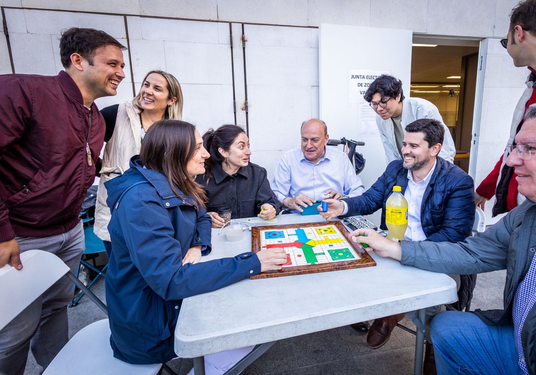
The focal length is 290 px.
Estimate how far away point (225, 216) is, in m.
1.820
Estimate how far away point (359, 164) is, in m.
3.115
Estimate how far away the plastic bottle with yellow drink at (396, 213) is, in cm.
152.4
